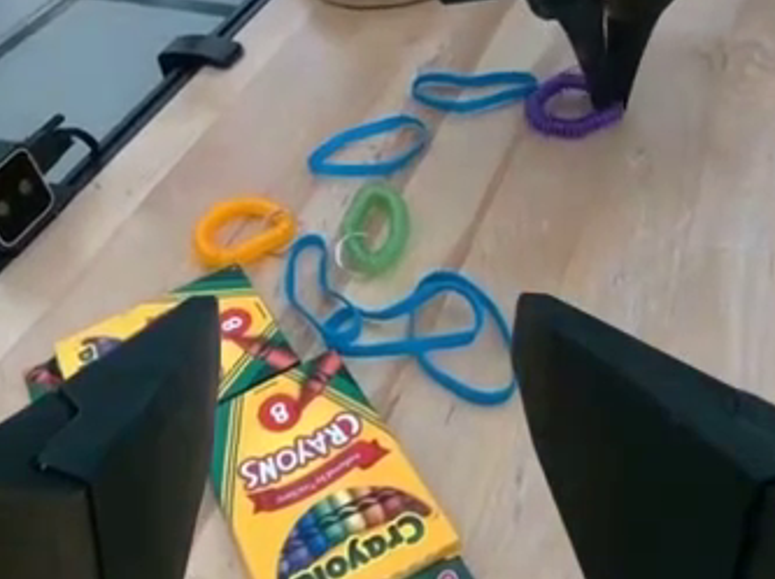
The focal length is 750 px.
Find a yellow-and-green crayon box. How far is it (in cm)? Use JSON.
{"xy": [343, 529], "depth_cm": 27.4}
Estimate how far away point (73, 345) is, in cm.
35.7
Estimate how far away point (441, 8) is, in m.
0.550
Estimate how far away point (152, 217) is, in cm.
43.3
